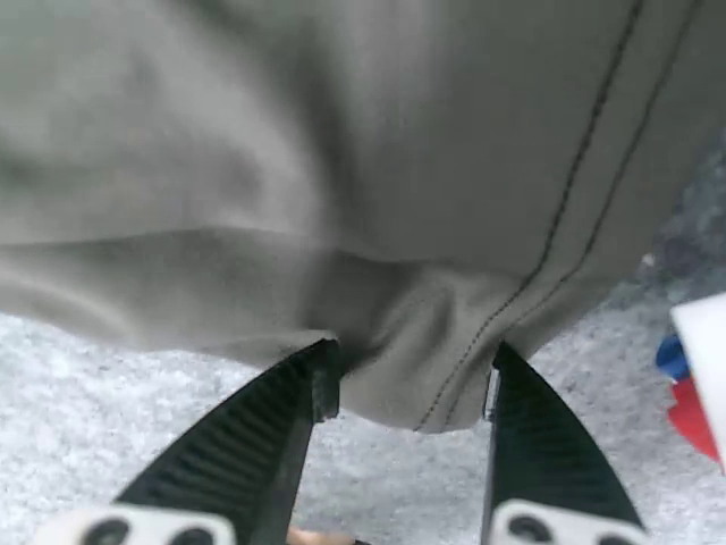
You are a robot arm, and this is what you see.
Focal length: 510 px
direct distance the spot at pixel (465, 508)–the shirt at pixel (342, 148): 15 cm
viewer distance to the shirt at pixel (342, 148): 10 cm
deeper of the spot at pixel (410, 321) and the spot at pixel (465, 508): the spot at pixel (465, 508)
